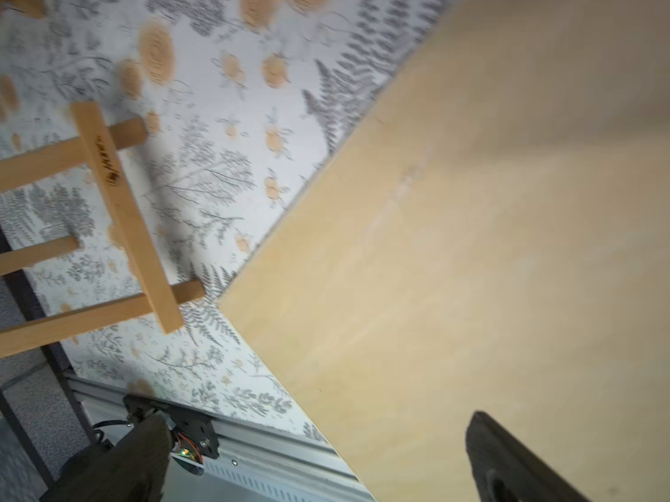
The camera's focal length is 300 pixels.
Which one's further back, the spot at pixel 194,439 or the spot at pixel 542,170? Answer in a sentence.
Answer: Out of the spot at pixel 194,439 and the spot at pixel 542,170, the one further from the camera is the spot at pixel 194,439.
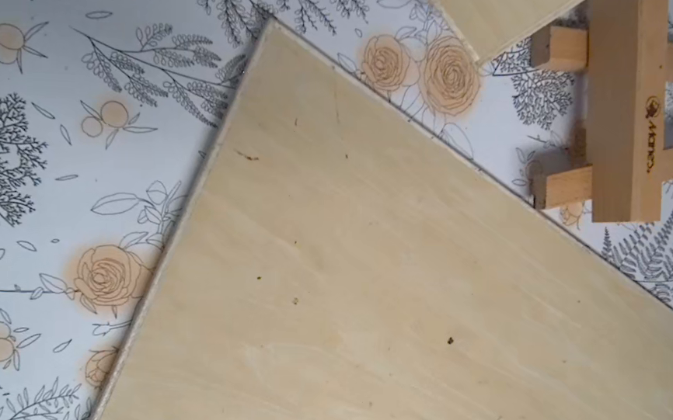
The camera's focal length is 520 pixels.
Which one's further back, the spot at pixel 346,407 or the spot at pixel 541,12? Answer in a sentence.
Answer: Out of the spot at pixel 346,407 and the spot at pixel 541,12, the one further from the camera is the spot at pixel 346,407.
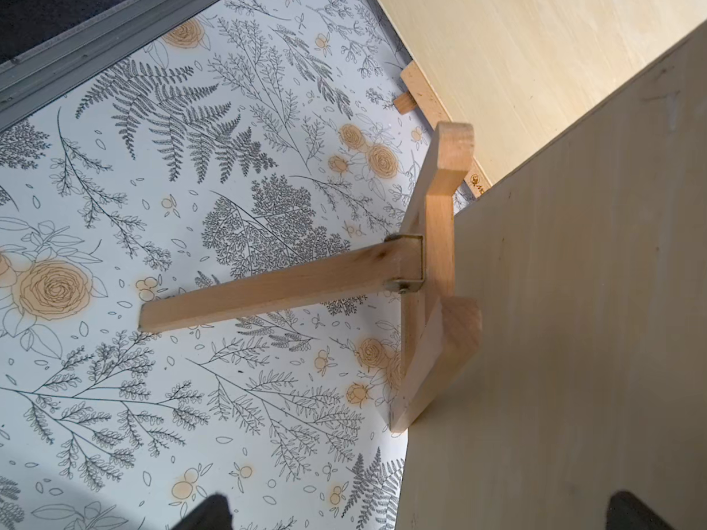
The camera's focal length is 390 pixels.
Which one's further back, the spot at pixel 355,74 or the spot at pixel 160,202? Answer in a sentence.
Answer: Out of the spot at pixel 355,74 and the spot at pixel 160,202, the one further from the camera is the spot at pixel 355,74.
